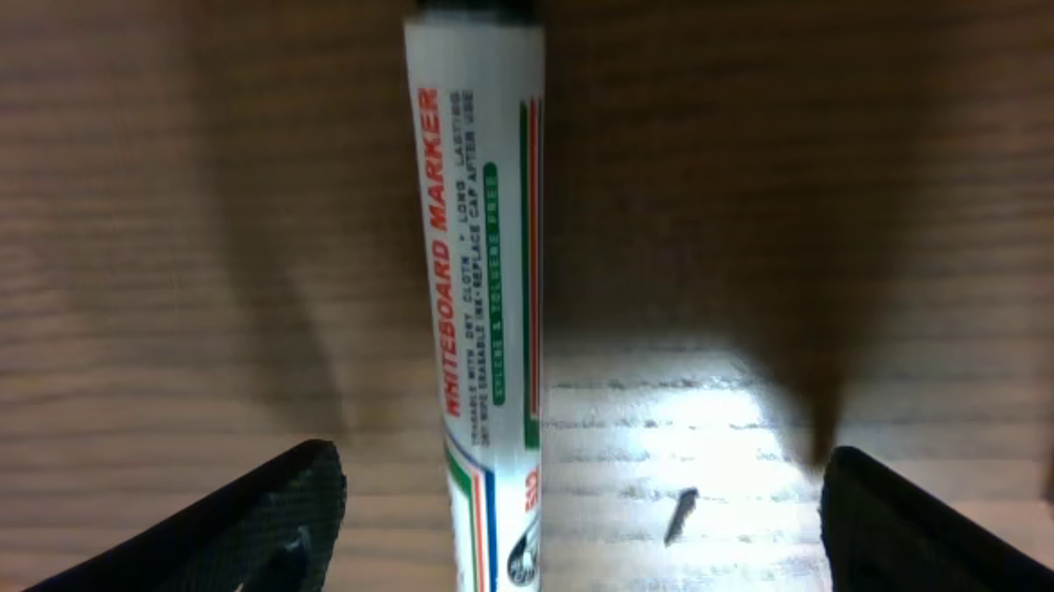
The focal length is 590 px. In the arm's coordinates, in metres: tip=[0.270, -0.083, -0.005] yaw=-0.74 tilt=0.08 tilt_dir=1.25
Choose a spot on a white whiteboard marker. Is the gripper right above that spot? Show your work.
White whiteboard marker: pixel (475, 269)
Where the gripper would land: (572, 449)
Error right in the image ≈ -0.011 m
Error up in the image ≈ 0.040 m
Image right, in the arm's axes = (cos(yaw), sin(yaw)) = (cos(-0.74), sin(-0.74)) = (0.738, -0.674)
Image up, in the arm's axes = (-sin(yaw), cos(yaw)) = (0.674, 0.738)
Move = error right × image right + error up × image up = -0.011 × (0.738, -0.674) + 0.040 × (0.674, 0.738) = (0.019, 0.037) m
Goal = tip + move = (0.270, -0.083) + (0.019, 0.037) = (0.289, -0.046) m
Length of the move = √(0.019² + 0.037²) = 0.042 m
Lined up (within 0.02 m)? 0.042 ≥ 0.02, so no
